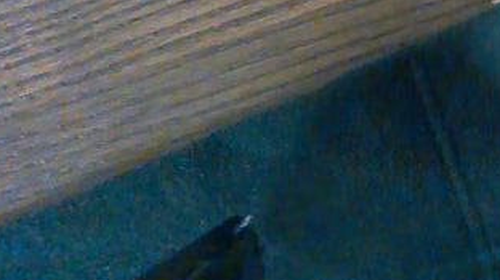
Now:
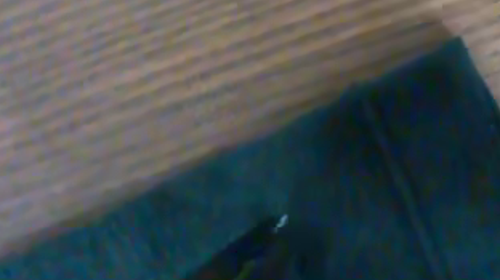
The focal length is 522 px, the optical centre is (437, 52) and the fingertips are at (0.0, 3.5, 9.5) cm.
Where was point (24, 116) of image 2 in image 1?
[71, 55]
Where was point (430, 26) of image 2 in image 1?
out of view
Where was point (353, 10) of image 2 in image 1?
out of view
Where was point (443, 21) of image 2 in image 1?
out of view
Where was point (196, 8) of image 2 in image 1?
out of view
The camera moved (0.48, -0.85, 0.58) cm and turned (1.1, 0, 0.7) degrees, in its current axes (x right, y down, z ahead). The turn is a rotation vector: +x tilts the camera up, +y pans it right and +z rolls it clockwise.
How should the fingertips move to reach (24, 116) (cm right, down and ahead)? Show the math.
Match in image 1: (71, 55)
Lens distortion: small
Without the rotation = (71, 55) rotated by (-1.1, 0, -0.7) degrees = (71, 69)
Shift in x = 71 - 24 = 47 px
Pixels from centre = 71 - 437 = -366 px
Depth = (focal length * move right - pixels from centre * move ahead) / shift = (522 * 0.48 - (-366) * 0.58) / 47 = (250.56 - (-212.28)) / 47 = 462.84 / 47 = 9.8 cm
Right of the camera = (x - centre x) * depth / focal length = (24 - 437) * 9.8 / 522 = -7.8 cm
Down from the camera = (y - centre y) * depth / focal length = (116 - 52) * 9.8 / 522 = 1.2 cm
From the fingertips = (right, down, depth) - fingertips = (-7.8, 1.2, 9.8) - (0.0, 3.5, 9.5) = (-7.8, -2.3, 0.3) cm
Is that point where the fingertips would close? no
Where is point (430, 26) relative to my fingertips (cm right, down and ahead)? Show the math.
Match in image 1: out of view, so can't triangulate
Estimated depth ~ 10.9 cm
Right of the camera = (x - centre x) * depth / focal length = (430 - 437) * 10.9 / 522 = -0.1 cm
Down from the camera = (y - centre y) * depth / focal length = (26 - 52) * 10.9 / 522 = -0.5 cm
From the fingertips = (right, down, depth) - fingertips = (-0.1, -0.5, 10.9) - (0.0, 3.5, 9.5) = (-0.1, -4.0, 1.4) cm
Is that point where the fingertips would close? no
